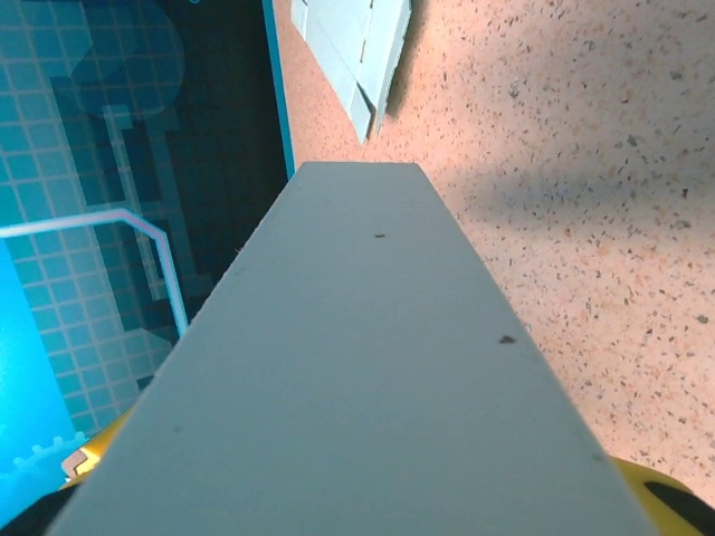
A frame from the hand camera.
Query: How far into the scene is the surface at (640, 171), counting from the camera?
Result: Maybe 17.5 centimeters.
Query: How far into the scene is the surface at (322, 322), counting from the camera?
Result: Maybe 7.0 centimeters.
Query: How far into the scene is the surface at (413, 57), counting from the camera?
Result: Maybe 30.4 centimeters.
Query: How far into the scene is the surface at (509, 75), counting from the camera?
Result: Maybe 22.7 centimeters.
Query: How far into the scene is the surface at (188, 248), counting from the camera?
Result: Maybe 70.5 centimeters.
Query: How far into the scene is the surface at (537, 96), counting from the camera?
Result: Maybe 21.3 centimeters.
